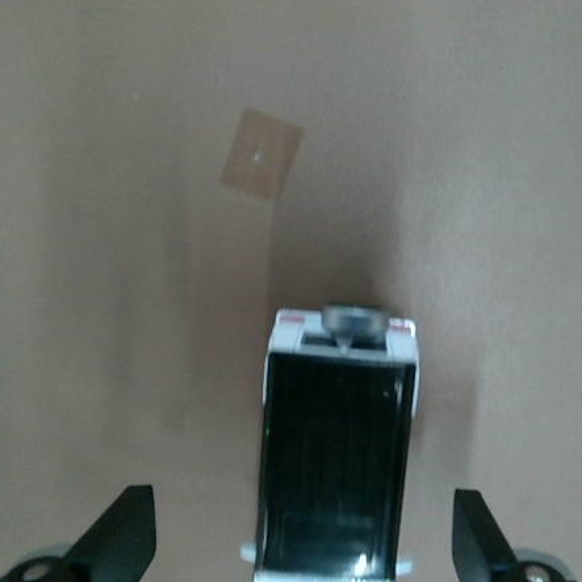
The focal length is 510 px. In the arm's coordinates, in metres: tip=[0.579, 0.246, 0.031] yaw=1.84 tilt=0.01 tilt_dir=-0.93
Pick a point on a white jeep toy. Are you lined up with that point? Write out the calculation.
White jeep toy: pixel (336, 460)
Spot straight below the gripper: (308, 502)
Error right in the image ≈ 0.010 m
Error up in the image ≈ 0.023 m
Image right, in the arm's axes = (cos(yaw), sin(yaw)) = (cos(1.84), sin(1.84)) = (-0.266, 0.964)
Image up, in the arm's axes = (-sin(yaw), cos(yaw)) = (-0.964, -0.266)
Move = error right * image right + error up * image up = 0.010 * (-0.266, 0.964) + 0.023 * (-0.964, -0.266) = (-0.025, 0.004) m
Goal = tip + move = (0.579, 0.246) + (-0.025, 0.004) = (0.554, 0.250) m
Length of the move = sqrt((-0.025)^2 + 0.004^2) = 0.025 m
Lined up (within 0.02 m)? 0.025 >= 0.02, so no
